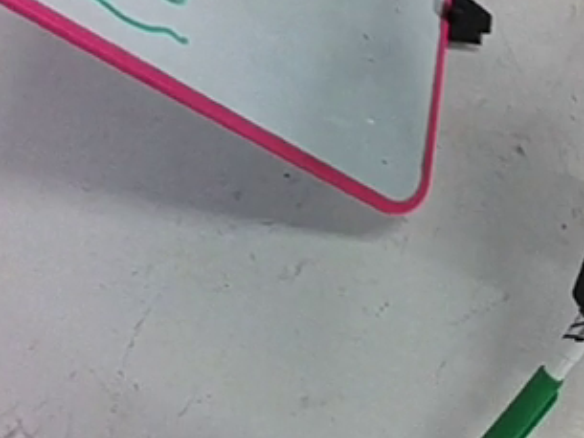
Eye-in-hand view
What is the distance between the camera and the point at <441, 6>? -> 34.8 cm
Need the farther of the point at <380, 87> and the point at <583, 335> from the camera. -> The point at <380, 87>
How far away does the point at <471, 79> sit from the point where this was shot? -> 36.0 cm
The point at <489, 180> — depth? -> 33.5 cm
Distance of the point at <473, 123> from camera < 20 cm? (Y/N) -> N
